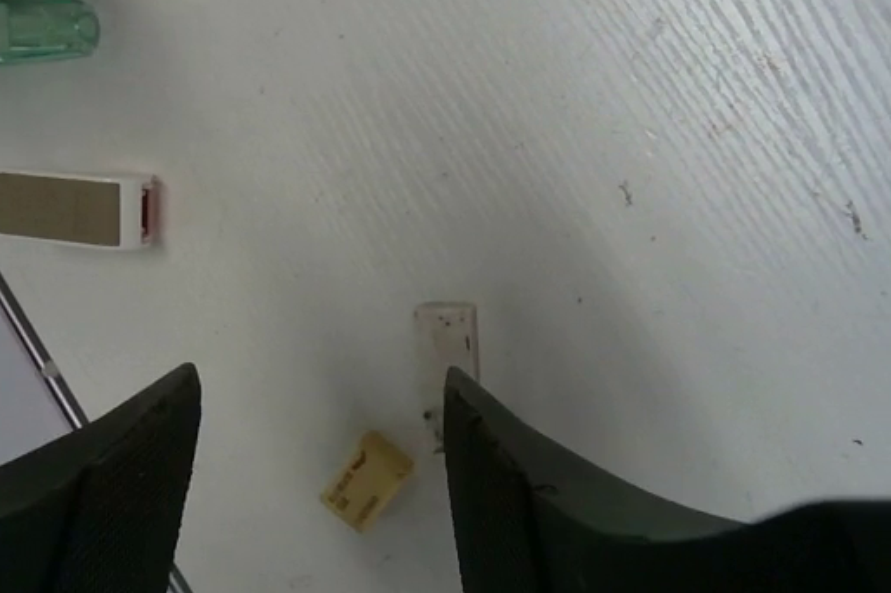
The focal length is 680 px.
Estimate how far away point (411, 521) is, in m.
0.264
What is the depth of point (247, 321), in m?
0.272
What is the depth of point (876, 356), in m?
0.196
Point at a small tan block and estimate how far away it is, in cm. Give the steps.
Pixel: (377, 469)
Endpoints: (341, 518), (392, 446)
Apparent size = √((392 - 341)² + (518 - 446)²) = 88 px
Actual size ≈ 3.5 cm
Depth = focal length × actual size / apparent size = 680 × 3.5 / 88 = 27.0 cm
